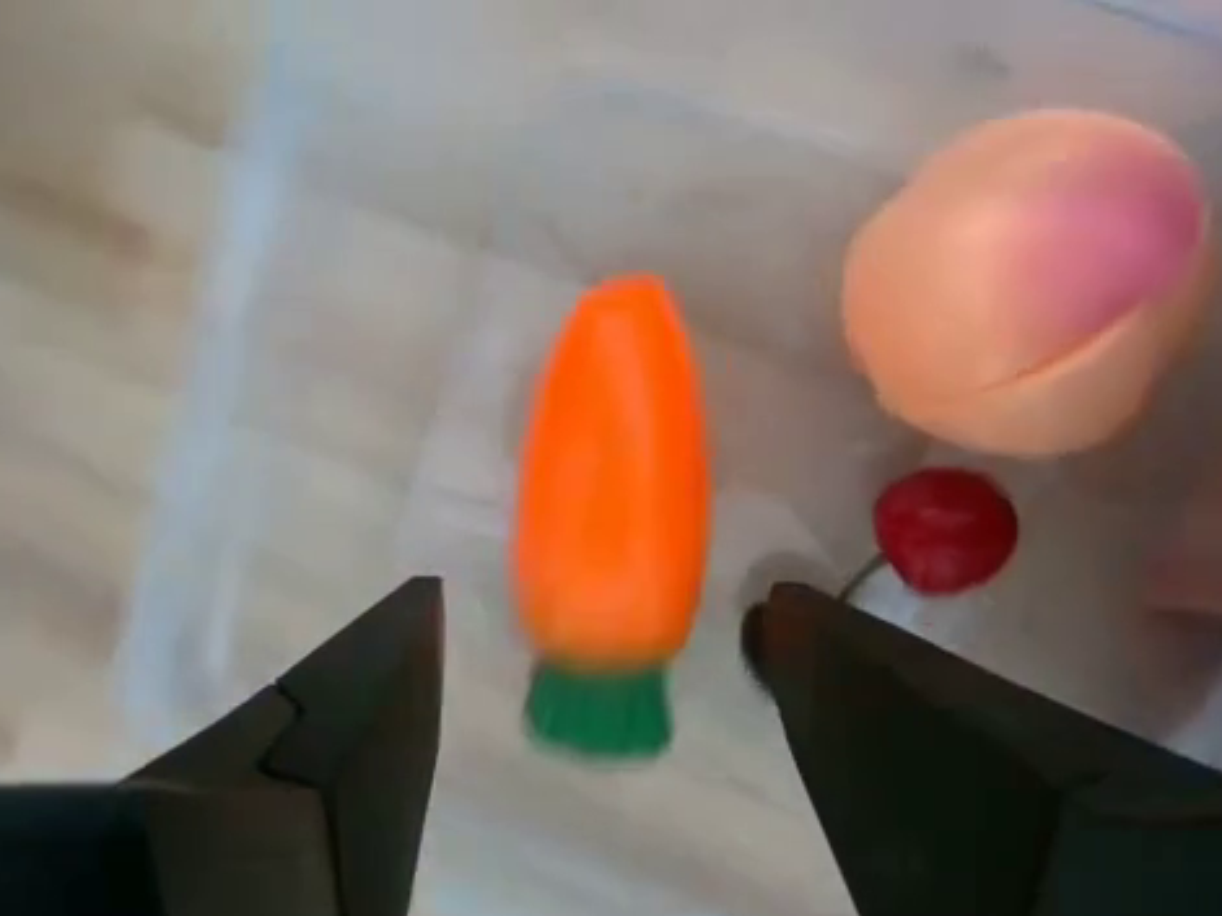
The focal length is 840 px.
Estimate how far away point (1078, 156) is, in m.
0.130
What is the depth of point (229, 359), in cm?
20.8
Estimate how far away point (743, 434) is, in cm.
18.8
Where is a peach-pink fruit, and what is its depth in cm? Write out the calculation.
Pixel: (1028, 273)
Endpoints: (942, 440), (1104, 115)
Size in pixels = sqrt((1104 - 942)^2 + (440 - 115)^2) = 363 px
True size: about 5.6 cm
Distance = focal length * true size / size in pixels = 840 * 5.6 / 363 = 13.0 cm
